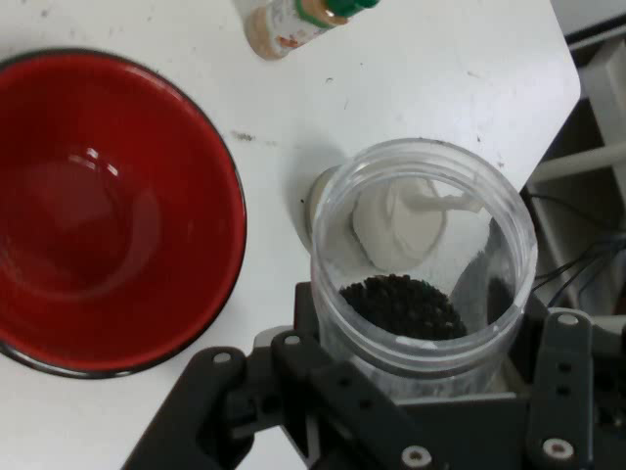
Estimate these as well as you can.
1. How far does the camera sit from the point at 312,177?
18 in.
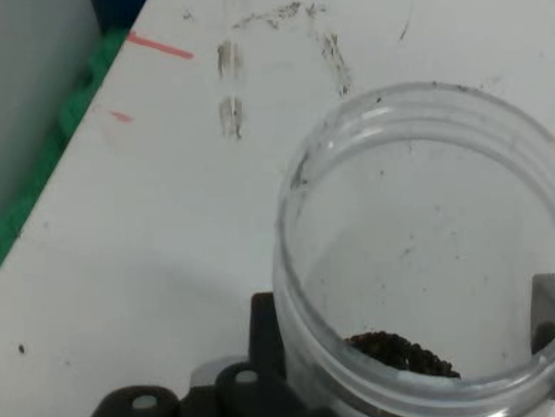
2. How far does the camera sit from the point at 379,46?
16 in.
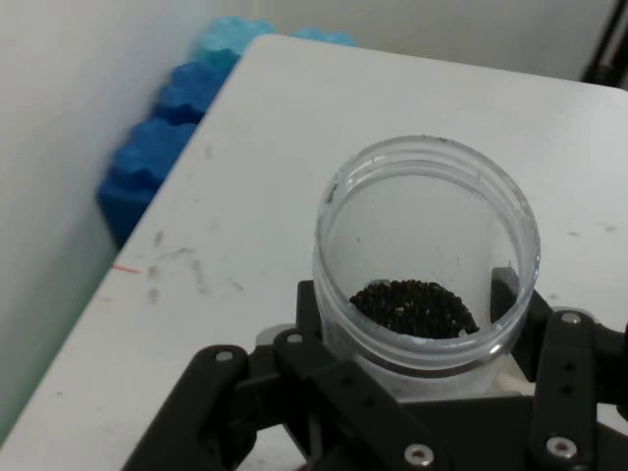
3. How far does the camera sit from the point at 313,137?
32 in.
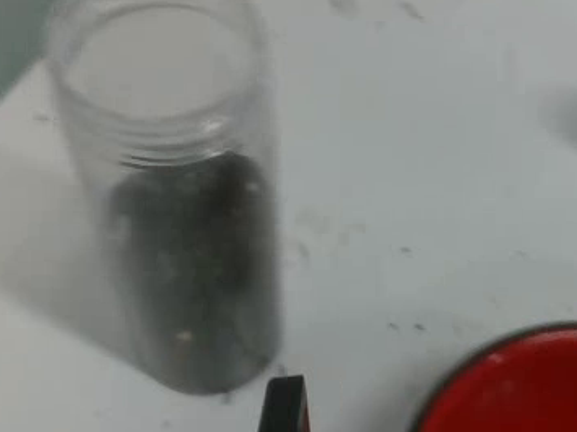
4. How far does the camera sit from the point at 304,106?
20 in.
